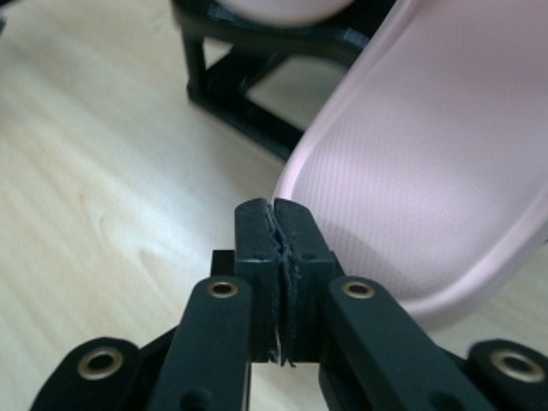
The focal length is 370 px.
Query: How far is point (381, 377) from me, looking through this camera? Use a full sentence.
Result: Looking through the camera, point (381, 377) is about 53 mm away.
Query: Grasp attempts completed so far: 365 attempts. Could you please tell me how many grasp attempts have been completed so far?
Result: 365 attempts.
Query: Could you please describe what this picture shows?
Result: A black two-fingered gripper is held over a pale wood-look surface, next to a pale pink object with a textured face and a black frame.
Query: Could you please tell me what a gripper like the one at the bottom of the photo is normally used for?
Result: Grasping and holding things.
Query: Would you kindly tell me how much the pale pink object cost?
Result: I can't tell from the photo.
